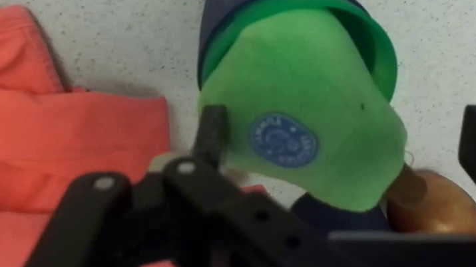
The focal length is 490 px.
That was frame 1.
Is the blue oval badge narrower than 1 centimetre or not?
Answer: nope
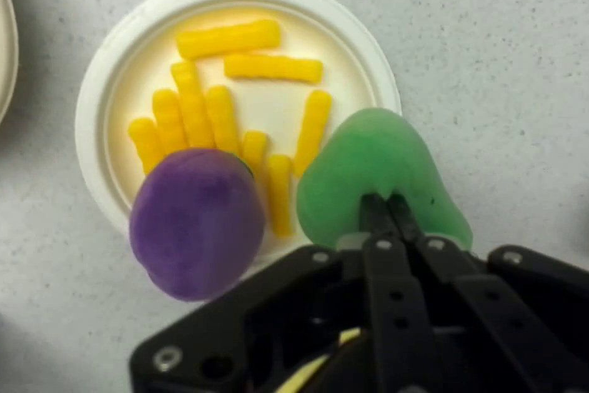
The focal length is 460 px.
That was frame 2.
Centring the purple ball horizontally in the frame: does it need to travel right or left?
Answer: right
